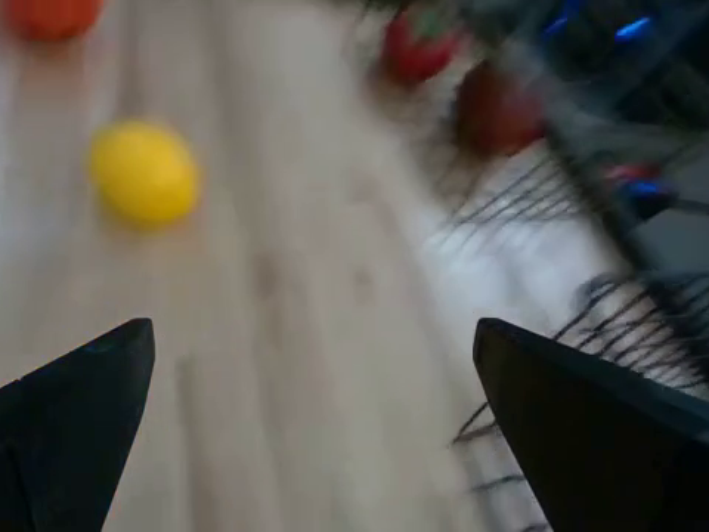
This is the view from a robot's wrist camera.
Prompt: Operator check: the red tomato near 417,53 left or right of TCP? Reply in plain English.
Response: Right!

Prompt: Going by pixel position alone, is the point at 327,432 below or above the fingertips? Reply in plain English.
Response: The point at 327,432 appears below the fingertips in the photo.

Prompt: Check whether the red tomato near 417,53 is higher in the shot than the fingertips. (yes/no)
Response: Yes.

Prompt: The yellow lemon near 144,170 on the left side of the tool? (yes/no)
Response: Yes

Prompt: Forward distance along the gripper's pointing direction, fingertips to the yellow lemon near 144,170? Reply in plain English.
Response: Around 6.2 inches to go.

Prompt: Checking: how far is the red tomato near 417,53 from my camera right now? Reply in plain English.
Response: Somewhere near 17.0 inches.

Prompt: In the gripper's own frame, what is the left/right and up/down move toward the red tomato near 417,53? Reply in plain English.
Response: Shift 4.3 inches to the right and 3.2 inches up.

